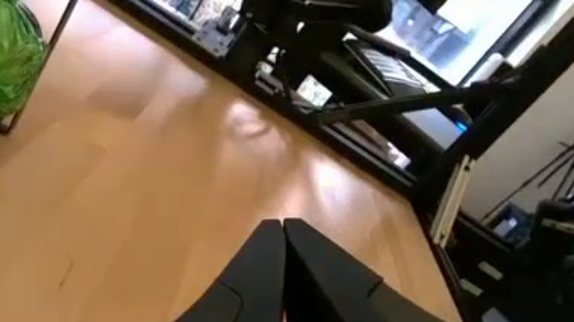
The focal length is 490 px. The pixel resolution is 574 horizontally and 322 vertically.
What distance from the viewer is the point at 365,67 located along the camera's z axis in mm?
1129

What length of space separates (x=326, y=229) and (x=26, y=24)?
365 millimetres

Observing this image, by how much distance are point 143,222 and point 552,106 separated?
156.22 inches

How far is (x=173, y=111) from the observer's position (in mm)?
514

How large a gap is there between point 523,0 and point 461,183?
3642mm

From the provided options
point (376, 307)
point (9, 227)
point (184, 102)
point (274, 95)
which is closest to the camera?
point (376, 307)

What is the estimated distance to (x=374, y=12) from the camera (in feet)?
2.548

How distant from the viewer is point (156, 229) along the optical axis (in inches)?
13.64

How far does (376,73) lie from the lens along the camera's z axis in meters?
1.130

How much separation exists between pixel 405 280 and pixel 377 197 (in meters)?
0.186

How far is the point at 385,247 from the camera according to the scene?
598mm

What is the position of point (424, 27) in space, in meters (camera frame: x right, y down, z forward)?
(1.058, -1.039, 3.926)

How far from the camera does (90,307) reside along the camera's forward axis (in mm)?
259

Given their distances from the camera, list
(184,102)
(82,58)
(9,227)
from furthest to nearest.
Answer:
(184,102)
(82,58)
(9,227)

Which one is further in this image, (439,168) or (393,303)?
(439,168)

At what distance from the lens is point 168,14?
0.719 meters

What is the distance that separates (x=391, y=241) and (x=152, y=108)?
33.6cm

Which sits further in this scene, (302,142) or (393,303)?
(302,142)

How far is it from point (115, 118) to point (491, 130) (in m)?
0.575

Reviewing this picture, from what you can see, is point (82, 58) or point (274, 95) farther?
point (274, 95)

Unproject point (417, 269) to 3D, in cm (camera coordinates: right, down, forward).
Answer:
(15.3, 13.0, 60.7)

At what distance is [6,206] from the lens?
0.892 ft

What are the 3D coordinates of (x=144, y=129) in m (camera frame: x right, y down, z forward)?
(-0.133, -0.030, 0.444)
